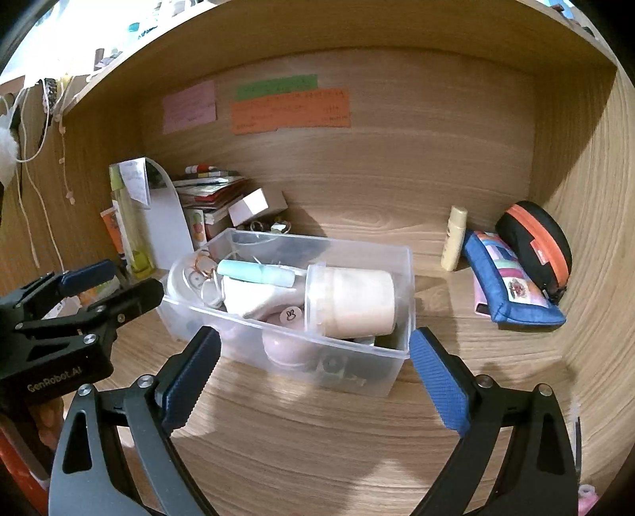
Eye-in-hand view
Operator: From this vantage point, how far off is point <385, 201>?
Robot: It's 37.8 centimetres away.
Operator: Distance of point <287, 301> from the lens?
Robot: 21.4 centimetres, roughly.
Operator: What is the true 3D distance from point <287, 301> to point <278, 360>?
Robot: Straight line: 5.4 centimetres.
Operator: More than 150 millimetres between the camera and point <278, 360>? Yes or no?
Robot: yes
